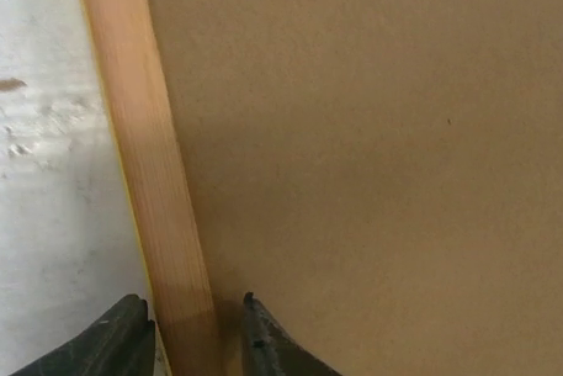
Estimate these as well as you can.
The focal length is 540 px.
Question: Is it a move to the right to line the TCP up with the wood strip?
A: Yes
B: No
Answer: B

Question: How far ahead of the fingertips, in the direction they point, is the wood strip?
Answer: 0.6 in

